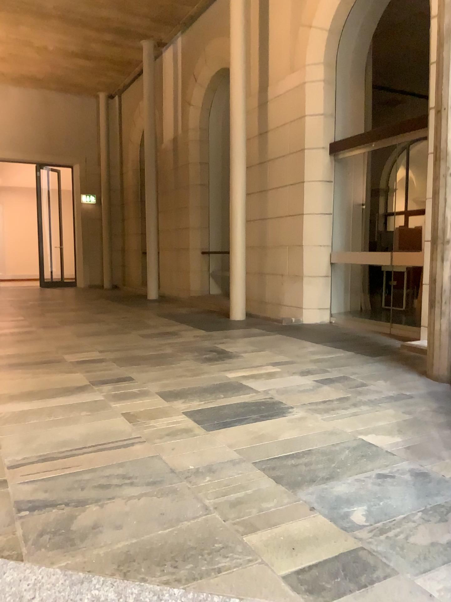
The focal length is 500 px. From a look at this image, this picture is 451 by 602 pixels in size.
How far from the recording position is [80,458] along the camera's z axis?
83.6 inches

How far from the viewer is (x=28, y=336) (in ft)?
16.1

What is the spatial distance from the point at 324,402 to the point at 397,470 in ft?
3.00

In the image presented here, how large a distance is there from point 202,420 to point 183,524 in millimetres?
999

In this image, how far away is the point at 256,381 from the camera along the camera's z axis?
3.41 meters

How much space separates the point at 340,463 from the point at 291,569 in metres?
0.76

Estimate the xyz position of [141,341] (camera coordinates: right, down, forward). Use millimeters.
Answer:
(-794, 442, 4766)

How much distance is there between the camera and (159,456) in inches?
85.0

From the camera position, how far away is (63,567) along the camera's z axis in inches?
55.4

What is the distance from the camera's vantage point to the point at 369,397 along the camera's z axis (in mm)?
2982

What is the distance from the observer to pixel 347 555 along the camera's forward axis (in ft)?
4.72

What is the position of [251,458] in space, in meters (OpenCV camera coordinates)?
(0.11, 0.70, 2.13)

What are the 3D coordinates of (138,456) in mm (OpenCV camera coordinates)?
(-369, 693, 2152)

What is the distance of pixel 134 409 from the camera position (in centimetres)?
279

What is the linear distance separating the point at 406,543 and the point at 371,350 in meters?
2.90

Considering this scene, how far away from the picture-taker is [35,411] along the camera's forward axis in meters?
2.73

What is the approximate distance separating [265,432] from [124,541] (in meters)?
1.04
